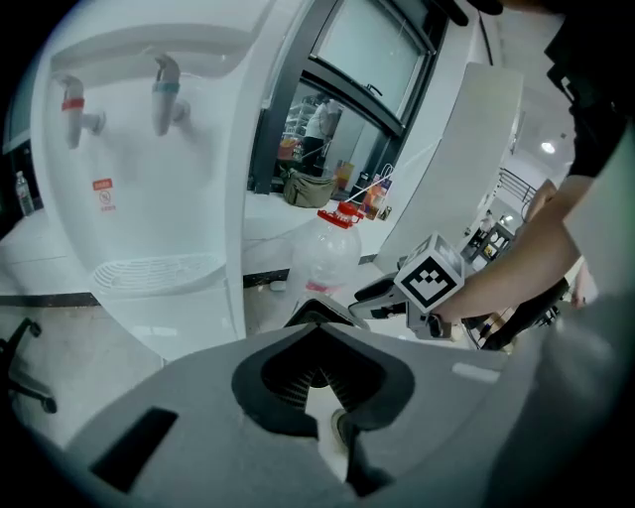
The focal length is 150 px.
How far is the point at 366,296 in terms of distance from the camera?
0.305 metres

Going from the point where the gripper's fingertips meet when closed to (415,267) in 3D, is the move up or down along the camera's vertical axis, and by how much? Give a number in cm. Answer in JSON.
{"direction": "up", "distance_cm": 3.3}

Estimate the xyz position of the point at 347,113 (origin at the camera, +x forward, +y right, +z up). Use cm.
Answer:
(79.5, 20.6, 94.2)

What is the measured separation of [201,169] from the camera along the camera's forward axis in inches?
4.93

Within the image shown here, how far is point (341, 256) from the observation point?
52.5 centimetres

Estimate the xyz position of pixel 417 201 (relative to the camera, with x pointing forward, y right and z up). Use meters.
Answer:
(0.926, 0.711, 0.354)

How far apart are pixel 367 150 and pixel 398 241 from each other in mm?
809

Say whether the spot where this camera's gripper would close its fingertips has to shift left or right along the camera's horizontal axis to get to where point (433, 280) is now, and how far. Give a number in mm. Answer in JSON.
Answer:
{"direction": "right", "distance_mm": 135}

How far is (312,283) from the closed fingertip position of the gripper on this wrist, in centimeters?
44.3

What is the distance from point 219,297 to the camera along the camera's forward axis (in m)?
0.257

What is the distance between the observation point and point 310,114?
70.3cm

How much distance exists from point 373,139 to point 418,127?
369mm

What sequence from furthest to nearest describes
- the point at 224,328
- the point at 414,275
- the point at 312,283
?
the point at 312,283 → the point at 224,328 → the point at 414,275

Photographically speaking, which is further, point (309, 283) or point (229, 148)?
point (309, 283)

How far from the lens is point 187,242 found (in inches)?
6.55

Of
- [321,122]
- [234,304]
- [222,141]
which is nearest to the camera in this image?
[222,141]

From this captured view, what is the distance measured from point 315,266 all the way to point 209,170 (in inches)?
16.10

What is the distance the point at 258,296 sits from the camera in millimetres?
699

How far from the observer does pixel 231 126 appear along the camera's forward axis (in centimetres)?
11.4

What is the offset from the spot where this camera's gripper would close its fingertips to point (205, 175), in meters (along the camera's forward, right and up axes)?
(0.022, -0.131, 0.137)

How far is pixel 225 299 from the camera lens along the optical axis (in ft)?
0.882

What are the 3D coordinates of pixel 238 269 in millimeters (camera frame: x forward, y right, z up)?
(242, -137, -31)

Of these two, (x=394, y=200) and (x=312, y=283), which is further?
(x=394, y=200)

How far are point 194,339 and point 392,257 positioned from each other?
1.269m

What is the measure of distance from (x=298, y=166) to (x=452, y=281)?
3.546 feet

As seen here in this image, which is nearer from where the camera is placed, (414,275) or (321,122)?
(414,275)

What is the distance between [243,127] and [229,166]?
45mm
